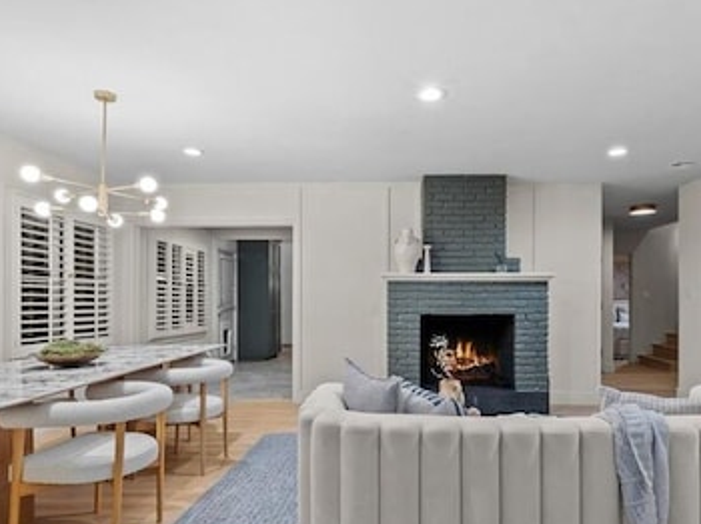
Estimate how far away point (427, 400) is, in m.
1.864
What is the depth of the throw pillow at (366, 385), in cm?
190.6
